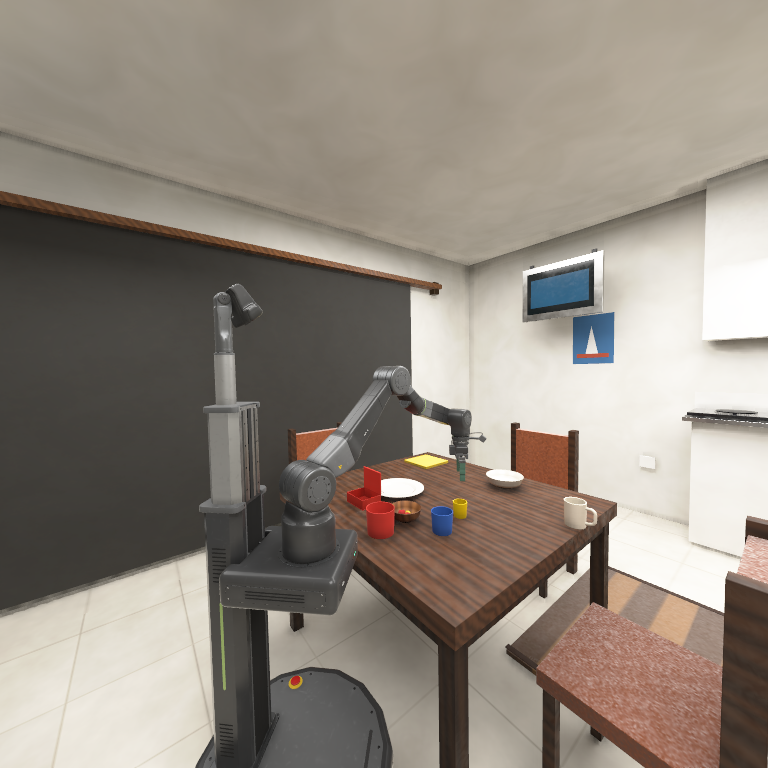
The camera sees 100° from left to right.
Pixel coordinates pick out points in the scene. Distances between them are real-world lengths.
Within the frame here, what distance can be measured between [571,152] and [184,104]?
7.351ft

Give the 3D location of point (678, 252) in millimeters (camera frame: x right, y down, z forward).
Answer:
(2422, -1081, 2645)

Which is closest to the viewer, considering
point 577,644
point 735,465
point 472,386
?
point 577,644

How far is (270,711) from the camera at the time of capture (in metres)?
0.985

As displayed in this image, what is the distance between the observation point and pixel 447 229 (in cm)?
315.0

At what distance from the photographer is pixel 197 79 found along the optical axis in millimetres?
1487

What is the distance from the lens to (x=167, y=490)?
2244 mm

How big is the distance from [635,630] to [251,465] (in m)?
1.346

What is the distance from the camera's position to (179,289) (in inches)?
88.84

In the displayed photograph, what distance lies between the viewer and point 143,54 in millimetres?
1365

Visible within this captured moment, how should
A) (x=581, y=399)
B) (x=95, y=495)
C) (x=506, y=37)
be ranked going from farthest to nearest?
(x=581, y=399)
(x=95, y=495)
(x=506, y=37)

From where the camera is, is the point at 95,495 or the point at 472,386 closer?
the point at 95,495

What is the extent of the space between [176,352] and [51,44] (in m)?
1.502

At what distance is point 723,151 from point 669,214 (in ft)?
2.138

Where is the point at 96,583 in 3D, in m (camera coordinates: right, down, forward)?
(-1.852, 1.285, 2.072)

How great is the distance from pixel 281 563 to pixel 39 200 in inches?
95.53

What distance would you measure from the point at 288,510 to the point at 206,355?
6.301 ft

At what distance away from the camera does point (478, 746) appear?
114.4 centimetres

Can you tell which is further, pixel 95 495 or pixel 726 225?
pixel 726 225

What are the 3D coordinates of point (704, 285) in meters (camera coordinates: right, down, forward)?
(2.397, -0.737, 2.406)

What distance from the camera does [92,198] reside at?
201.4cm

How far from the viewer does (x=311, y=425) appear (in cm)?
289.5

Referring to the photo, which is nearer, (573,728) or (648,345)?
(573,728)
